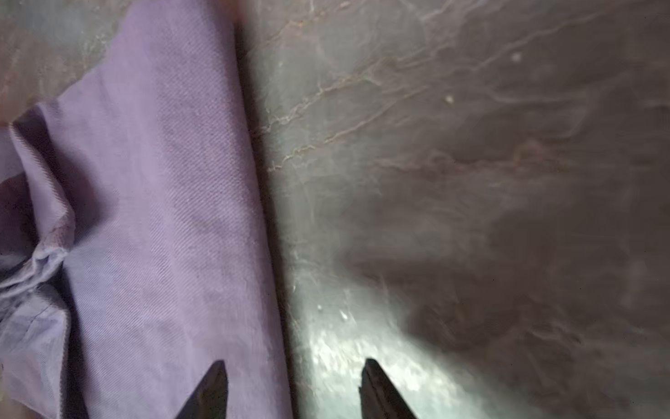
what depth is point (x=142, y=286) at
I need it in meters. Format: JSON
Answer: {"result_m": 0.15}
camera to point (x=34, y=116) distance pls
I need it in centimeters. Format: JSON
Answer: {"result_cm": 19}
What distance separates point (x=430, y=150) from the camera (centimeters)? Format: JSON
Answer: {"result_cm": 10}
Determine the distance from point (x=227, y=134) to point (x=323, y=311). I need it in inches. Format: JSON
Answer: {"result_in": 3}
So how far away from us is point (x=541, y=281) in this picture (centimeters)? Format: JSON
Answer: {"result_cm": 9}
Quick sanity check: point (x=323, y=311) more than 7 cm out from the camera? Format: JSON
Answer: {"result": true}
